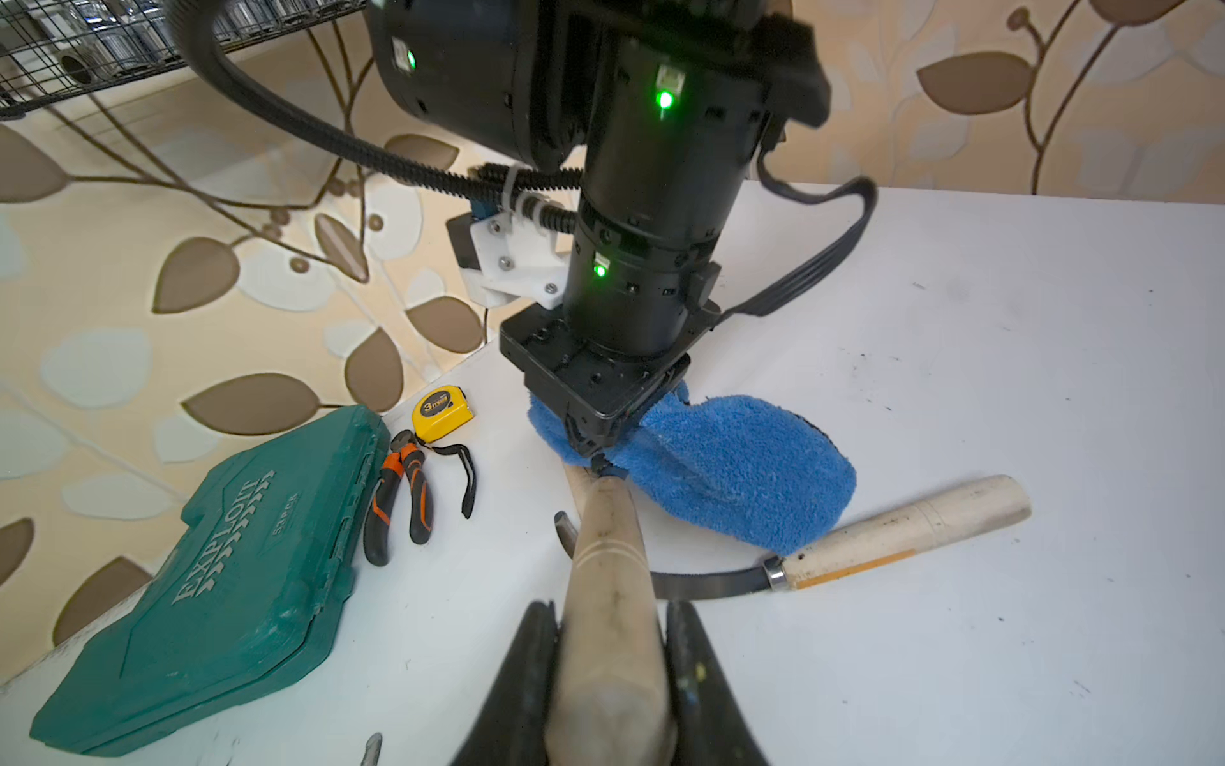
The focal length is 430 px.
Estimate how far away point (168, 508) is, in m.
0.466
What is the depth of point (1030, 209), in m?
0.401
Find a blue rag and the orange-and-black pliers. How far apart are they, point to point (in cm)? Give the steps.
Blue rag: pixel (734, 464), depth ≈ 19.2 cm
Orange-and-black pliers: pixel (406, 461), depth ≈ 41.6 cm
Difference across the image ≈ 25.6 cm
Depth difference = 41.6 - 19.2 = 22.4 cm
Distance = sqrt(difference across the image^2 + depth difference^2) = sqrt(25.6^2 + 22.4^2) = 34.0 cm
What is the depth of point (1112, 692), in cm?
17.6
